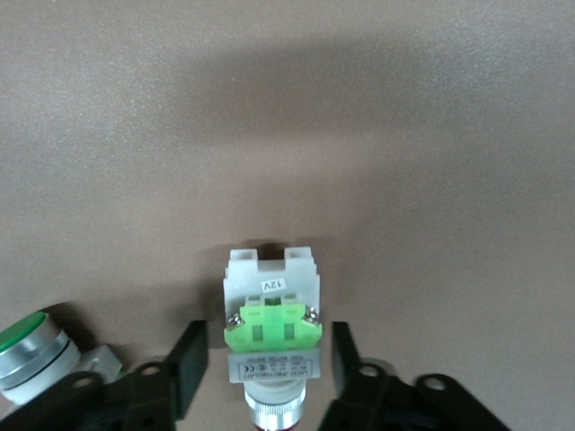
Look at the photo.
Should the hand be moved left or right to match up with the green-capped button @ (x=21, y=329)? left
